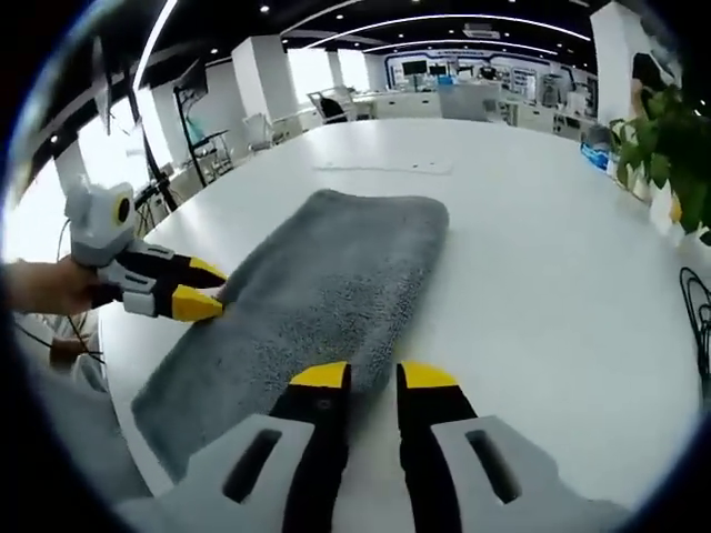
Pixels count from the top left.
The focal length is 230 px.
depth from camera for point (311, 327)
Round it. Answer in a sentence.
Relative to the camera, point (311, 327) sits at a depth of 6 inches.
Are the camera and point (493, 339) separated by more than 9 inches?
nope
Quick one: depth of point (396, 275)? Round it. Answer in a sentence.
The estimated depth of point (396, 275) from the camera is 7 inches.
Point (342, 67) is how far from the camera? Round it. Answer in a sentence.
From the lens, point (342, 67) is about 183 inches away.
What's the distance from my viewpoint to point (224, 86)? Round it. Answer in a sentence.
Point (224, 86) has a depth from the camera of 122 inches.
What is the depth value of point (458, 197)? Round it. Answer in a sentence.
Judging by eye, point (458, 197) is 12 inches from the camera.
